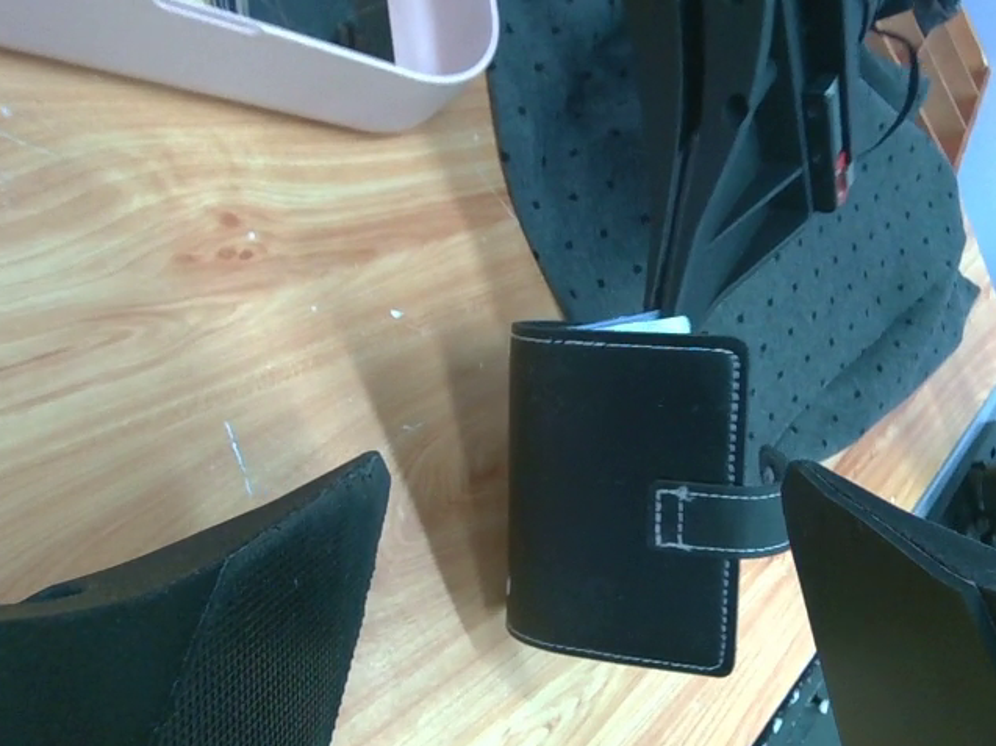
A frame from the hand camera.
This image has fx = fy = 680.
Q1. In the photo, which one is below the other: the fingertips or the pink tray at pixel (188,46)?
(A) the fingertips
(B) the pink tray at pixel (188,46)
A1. (A) the fingertips

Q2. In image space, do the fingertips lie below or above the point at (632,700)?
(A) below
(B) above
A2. (B) above

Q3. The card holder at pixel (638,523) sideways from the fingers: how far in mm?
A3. right 15 millimetres

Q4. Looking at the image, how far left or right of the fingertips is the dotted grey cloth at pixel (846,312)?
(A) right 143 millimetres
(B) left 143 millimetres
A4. (A) right 143 millimetres

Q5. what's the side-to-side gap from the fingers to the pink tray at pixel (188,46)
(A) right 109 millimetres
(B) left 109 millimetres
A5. (B) left 109 millimetres

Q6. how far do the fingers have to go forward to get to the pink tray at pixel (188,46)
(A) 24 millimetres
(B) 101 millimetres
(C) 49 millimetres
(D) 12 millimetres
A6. (B) 101 millimetres

